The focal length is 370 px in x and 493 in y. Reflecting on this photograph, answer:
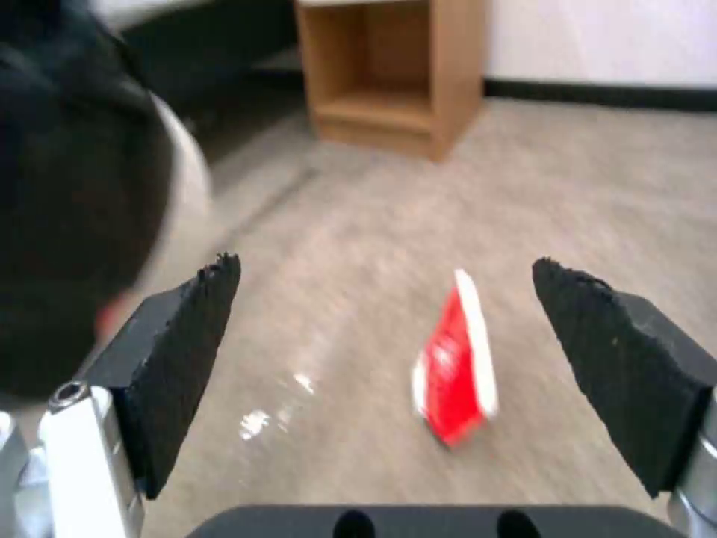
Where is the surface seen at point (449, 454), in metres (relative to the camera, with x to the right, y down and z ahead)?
(0.103, 0.156, 0.408)

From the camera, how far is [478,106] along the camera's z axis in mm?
1061

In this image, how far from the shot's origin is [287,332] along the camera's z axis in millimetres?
571

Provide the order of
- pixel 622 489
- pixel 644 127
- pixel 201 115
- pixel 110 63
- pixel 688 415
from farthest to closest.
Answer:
pixel 201 115 > pixel 644 127 > pixel 622 489 > pixel 110 63 > pixel 688 415

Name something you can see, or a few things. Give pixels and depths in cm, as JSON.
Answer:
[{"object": "carton", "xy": [454, 360], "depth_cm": 41.9}]

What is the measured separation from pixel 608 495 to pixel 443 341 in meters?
0.200

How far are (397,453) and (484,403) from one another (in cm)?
11.4

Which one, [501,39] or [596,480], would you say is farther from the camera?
[501,39]

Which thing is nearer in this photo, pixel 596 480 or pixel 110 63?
pixel 110 63

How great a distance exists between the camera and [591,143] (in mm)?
857

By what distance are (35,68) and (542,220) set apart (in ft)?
2.338

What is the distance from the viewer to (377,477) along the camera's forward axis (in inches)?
15.82

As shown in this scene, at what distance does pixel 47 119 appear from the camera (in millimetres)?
188

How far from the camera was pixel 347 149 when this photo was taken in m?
1.018

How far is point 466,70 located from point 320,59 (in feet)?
1.327

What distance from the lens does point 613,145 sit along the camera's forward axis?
83.7 centimetres

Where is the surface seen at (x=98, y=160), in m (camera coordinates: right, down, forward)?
(-0.155, -0.049, 0.215)

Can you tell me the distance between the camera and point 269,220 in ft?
2.655
